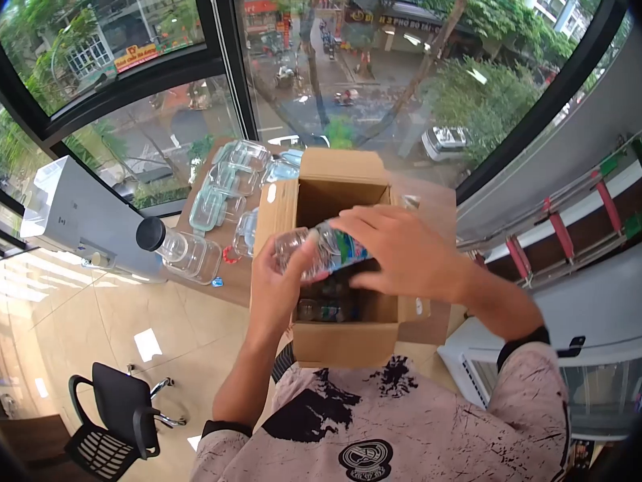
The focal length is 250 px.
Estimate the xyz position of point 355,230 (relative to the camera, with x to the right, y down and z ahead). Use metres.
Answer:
(0.036, -0.010, 0.256)

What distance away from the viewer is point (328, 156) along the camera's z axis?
0.443m

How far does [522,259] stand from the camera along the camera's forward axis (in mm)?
923

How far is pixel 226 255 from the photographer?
723 mm

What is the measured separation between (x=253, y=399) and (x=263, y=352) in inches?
4.41

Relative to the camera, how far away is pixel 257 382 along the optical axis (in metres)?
0.300

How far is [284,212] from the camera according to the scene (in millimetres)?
410

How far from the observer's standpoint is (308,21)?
120.49 inches

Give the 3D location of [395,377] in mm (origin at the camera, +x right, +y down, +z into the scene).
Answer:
(138, 255, 394)

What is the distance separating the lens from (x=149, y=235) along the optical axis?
0.461m

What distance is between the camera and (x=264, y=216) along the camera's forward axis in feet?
1.372

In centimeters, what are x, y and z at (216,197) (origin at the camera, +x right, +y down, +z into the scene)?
(-34.0, -13.8, 74.9)

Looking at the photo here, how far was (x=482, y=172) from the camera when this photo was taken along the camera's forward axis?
3.180 feet
